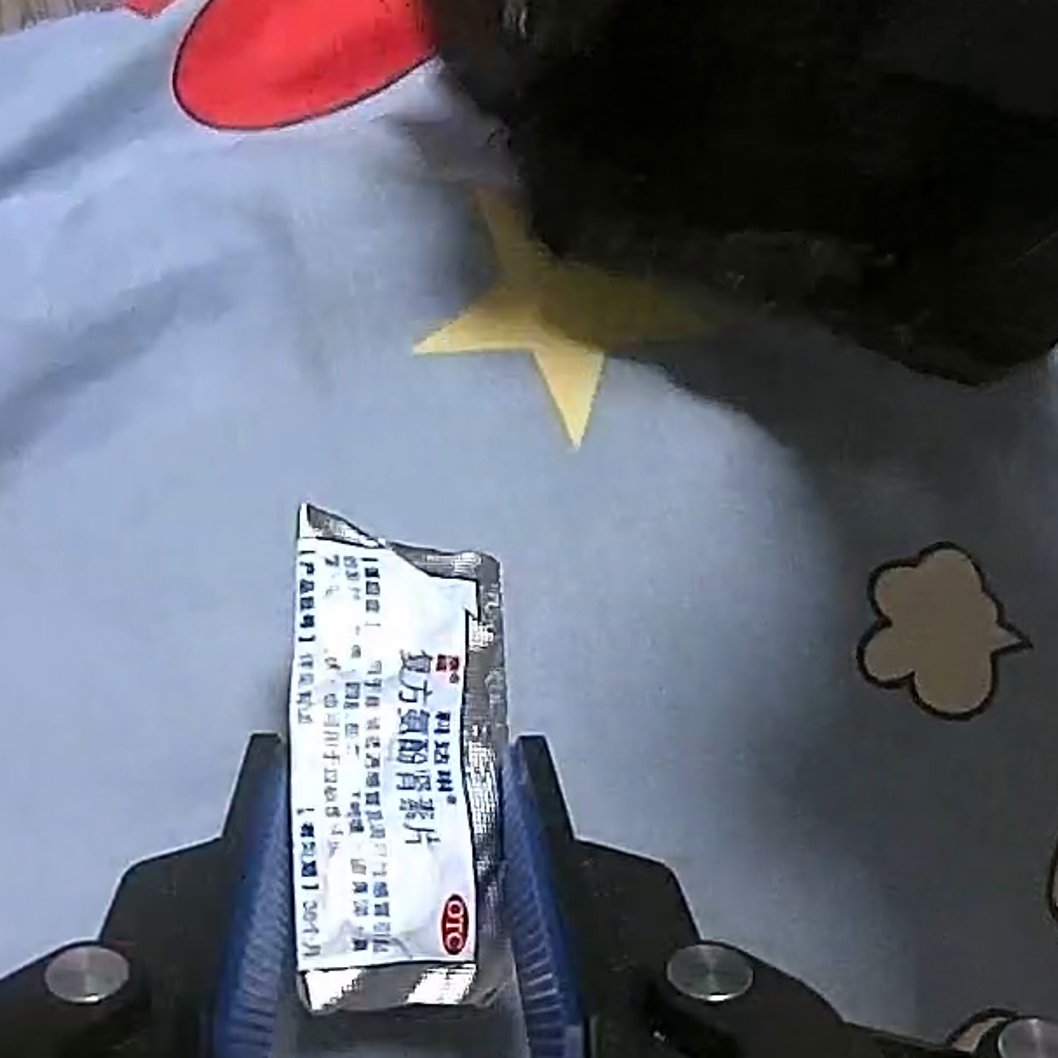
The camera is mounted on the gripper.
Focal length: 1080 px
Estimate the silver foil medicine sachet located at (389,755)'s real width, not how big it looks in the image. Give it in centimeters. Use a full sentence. The span of the silver foil medicine sachet located at (389,755) from edge to edge is 2.5 cm.
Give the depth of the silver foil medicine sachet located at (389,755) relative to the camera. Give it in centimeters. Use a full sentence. The distance from the camera to the silver foil medicine sachet located at (389,755) is 11.6 cm.
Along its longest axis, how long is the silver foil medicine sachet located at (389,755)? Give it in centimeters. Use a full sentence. Measured end to end, the silver foil medicine sachet located at (389,755) is approximately 5.3 cm.
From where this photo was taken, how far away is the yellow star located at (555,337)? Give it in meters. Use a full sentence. The z-distance from the camera to the yellow star located at (555,337) is 0.189 m.
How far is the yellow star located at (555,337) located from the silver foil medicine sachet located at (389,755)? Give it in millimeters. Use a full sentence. Taking depth into account, the yellow star located at (555,337) and the silver foil medicine sachet located at (389,755) are 98 mm apart.
